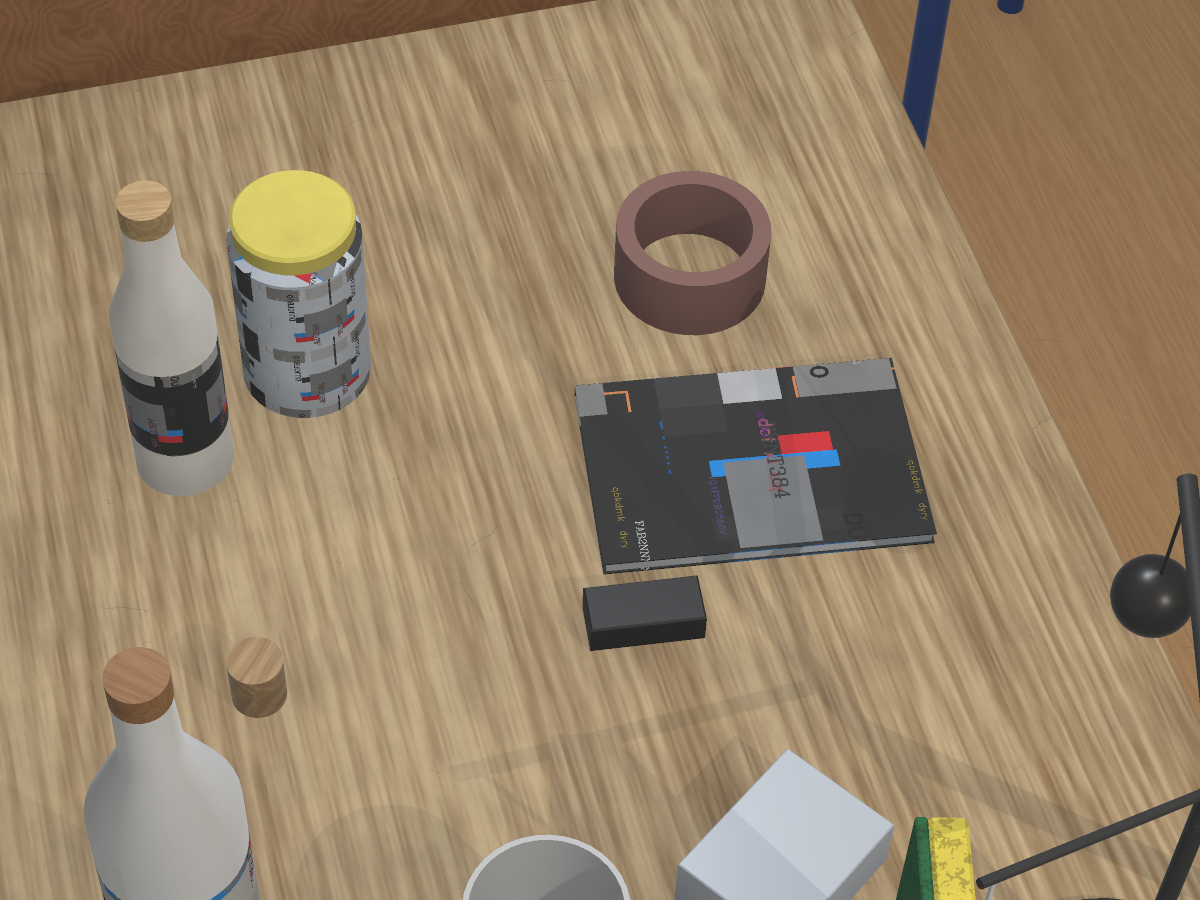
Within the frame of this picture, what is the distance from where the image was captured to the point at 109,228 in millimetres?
1749

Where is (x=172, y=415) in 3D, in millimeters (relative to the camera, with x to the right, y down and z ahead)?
(-250, -20, 1555)

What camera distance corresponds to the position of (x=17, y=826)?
4.843 feet

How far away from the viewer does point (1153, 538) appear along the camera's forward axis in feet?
7.824

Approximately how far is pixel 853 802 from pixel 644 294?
39.2 cm

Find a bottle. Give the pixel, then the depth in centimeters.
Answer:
[167, 352], 151.0 centimeters

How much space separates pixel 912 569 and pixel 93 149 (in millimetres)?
627

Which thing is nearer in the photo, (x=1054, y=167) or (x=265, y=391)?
(x=265, y=391)

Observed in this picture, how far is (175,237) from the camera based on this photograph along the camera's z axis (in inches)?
58.06

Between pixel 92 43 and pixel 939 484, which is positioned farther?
pixel 92 43

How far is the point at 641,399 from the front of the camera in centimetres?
165.9

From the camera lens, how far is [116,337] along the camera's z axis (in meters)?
1.517

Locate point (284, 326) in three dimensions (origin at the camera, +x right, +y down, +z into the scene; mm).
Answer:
(-188, -73, 1580)

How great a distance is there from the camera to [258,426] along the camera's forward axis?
5.418 ft

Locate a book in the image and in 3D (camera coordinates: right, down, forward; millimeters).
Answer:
(751,465), at (93, 10, 1629)

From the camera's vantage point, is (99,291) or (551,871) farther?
(99,291)

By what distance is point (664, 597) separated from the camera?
1553 millimetres

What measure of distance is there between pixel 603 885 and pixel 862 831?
157mm

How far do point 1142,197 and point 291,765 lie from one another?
4.622 ft
